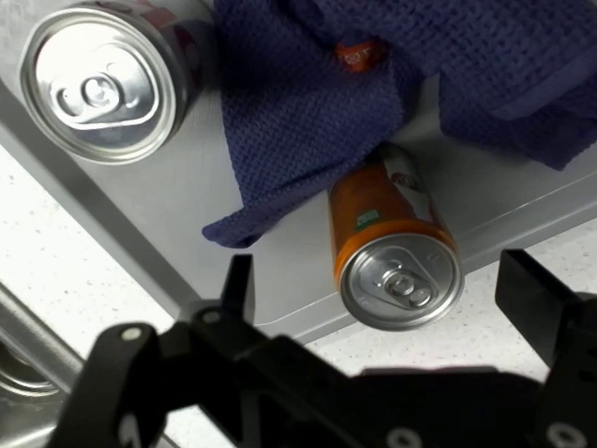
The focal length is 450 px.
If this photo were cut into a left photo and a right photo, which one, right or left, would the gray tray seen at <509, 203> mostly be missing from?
left
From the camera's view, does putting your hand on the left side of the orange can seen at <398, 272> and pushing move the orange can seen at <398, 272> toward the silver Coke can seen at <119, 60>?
no
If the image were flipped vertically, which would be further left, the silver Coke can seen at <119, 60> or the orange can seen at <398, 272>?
the silver Coke can
